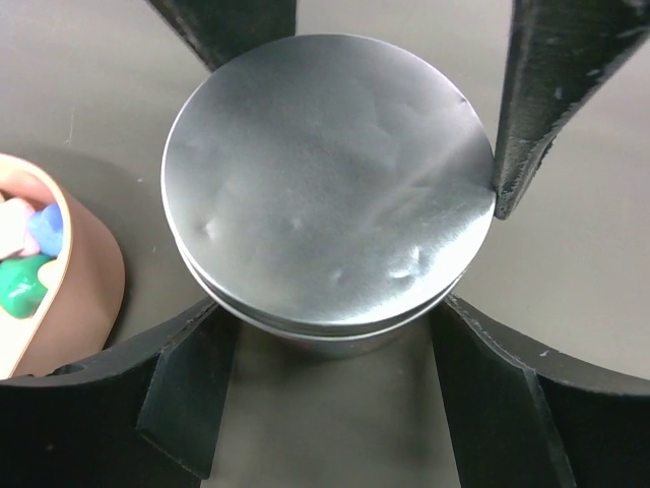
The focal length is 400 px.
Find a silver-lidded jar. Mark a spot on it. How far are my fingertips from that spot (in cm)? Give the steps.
Where the fingertips would meet: pixel (332, 295), depth ≈ 14.9 cm
Silver-lidded jar: pixel (328, 163), depth ≈ 9.8 cm
Forward = object depth − fingertip depth = 9.8 − 14.9 = -5.1 cm
Right of the fingertips ≈ -0.1 cm
Down from the fingertips ≈ -3.9 cm
Distance = √(forward² + right² + down²) = √((-5.1)² + (-0.1)² + (-3.9)²) = 6.4 cm
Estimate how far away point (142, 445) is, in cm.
7.6
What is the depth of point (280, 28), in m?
0.129
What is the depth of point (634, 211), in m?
0.165
